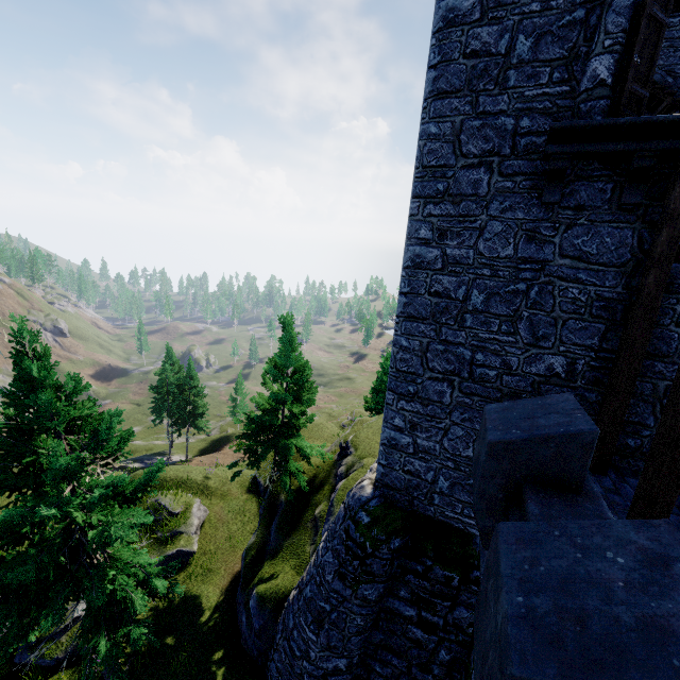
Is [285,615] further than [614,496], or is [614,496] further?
[285,615]

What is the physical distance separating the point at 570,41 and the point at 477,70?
5.25 ft

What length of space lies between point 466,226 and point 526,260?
1471 mm

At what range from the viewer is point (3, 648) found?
28.2 feet

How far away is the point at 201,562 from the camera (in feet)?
55.3

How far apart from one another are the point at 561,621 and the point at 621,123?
7.46 metres

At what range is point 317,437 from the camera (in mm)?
24875

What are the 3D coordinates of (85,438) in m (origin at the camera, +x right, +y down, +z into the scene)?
(-7.16, 2.76, 9.56)

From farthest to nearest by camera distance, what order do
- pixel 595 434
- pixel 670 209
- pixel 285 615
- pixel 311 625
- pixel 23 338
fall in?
pixel 285 615, pixel 311 625, pixel 23 338, pixel 670 209, pixel 595 434

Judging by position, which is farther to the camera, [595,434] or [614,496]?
[614,496]

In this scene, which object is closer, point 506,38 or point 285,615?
point 506,38

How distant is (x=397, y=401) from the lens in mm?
9203

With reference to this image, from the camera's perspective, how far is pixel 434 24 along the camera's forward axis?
733 cm

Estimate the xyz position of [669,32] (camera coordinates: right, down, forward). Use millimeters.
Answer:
(10878, -10142, 11211)

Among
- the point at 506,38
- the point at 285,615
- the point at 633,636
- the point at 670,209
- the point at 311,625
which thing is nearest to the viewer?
the point at 633,636

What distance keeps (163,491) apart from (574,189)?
2177cm

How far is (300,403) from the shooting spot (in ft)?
53.3

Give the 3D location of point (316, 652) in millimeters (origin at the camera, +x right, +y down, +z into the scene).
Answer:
(-710, 9289, 10094)

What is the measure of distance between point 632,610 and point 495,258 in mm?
6609

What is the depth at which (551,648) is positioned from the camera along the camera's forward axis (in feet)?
6.97

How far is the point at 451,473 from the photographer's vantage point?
8938 millimetres

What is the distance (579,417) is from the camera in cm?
468

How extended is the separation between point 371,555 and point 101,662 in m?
7.31
